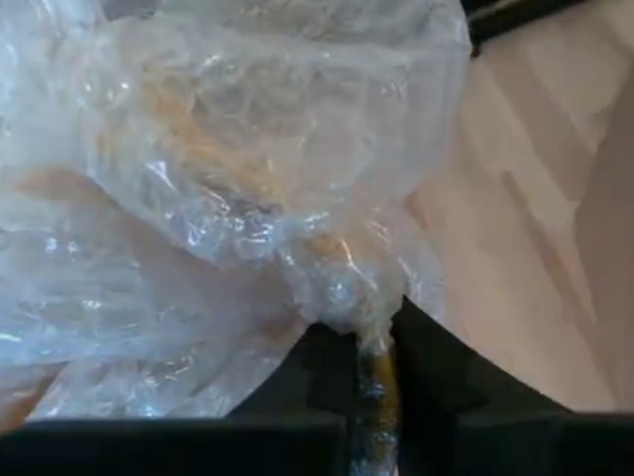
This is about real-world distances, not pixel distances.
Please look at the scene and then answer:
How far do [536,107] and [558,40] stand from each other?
0.304 ft

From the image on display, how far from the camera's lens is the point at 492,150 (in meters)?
0.489

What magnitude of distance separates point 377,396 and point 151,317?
2.40 inches

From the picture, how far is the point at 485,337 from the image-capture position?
1.370ft

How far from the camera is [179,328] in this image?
0.381ft

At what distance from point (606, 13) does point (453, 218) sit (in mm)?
292

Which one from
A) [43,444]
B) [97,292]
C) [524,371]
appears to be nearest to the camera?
[43,444]

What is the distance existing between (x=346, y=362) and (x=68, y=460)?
0.044m

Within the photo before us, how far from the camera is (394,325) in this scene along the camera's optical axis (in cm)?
8.6

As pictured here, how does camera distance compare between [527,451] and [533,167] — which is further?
[533,167]

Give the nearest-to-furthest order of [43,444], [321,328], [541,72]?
[43,444] → [321,328] → [541,72]

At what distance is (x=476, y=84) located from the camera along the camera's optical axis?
526mm

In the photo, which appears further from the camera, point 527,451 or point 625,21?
point 625,21

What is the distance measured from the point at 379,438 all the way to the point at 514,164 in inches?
17.63

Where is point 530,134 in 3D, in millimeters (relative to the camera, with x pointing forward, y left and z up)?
(482, -220, 107)

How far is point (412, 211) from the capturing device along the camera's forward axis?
489mm

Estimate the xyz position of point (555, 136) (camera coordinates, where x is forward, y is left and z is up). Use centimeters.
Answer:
(47.1, -24.1, 10.2)

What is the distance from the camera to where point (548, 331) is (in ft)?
1.321

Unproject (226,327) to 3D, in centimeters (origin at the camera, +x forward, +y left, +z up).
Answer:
(11.3, 2.1, -2.1)

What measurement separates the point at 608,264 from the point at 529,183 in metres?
0.104

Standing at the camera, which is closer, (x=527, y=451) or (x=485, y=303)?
(x=527, y=451)

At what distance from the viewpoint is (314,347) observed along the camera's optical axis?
0.247ft

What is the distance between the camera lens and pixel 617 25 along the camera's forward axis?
0.498 meters
